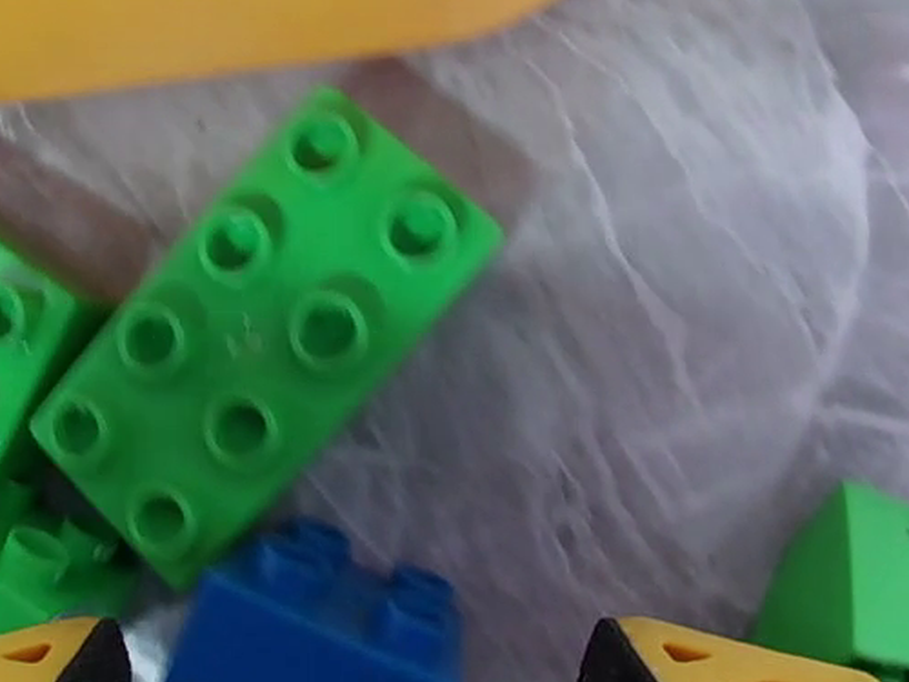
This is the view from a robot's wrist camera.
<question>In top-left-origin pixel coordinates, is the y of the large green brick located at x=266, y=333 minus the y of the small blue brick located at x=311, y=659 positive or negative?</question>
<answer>Negative</answer>
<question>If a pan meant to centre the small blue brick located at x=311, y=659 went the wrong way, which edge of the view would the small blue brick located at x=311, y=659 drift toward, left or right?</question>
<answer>Left</answer>
